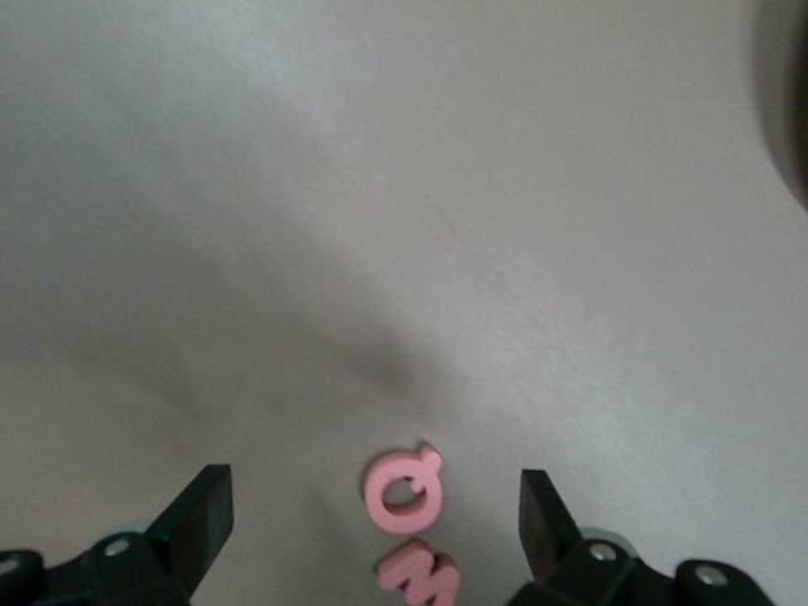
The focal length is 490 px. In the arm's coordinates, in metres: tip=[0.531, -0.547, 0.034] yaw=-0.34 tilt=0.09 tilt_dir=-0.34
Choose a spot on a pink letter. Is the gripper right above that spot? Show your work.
Pink letter: at (419, 467)
Where the gripper would land: (375, 450)
Offset right in the picture ~ 0.018 m
Offset up in the picture ~ -0.005 m
Picture right, in the arm's axes = (cos(yaw), sin(yaw)) = (cos(-0.34), sin(-0.34)) = (0.943, -0.333)
Picture up, in the arm's axes = (-sin(yaw), cos(yaw)) = (0.333, 0.943)
Move = offset right * picture right + offset up * picture up = 0.018 * (0.943, -0.333) + (-0.005) * (0.333, 0.943) = (0.015, -0.011) m
Goal = tip + move = (0.531, -0.547) + (0.015, -0.011) = (0.546, -0.558) m
Distance to move = sqrt(0.015**2 + (-0.011)**2) = 0.019 m
Lined up (within 0.02 m)? 0.019 < 0.02, so yes
